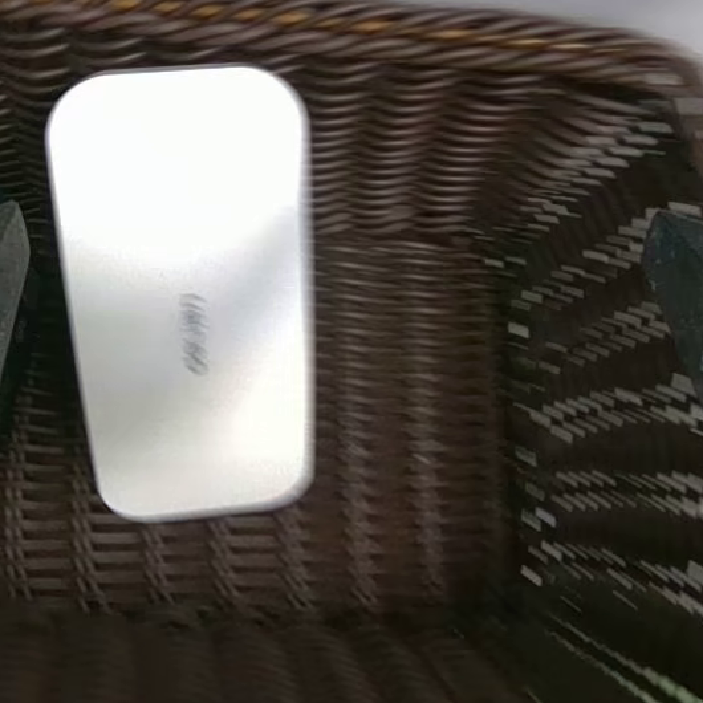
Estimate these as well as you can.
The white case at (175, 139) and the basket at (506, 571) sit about 17.7 cm from each other.
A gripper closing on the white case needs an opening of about 6.3 cm.
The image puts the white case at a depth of 20.7 cm.
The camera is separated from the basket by 27.6 cm.
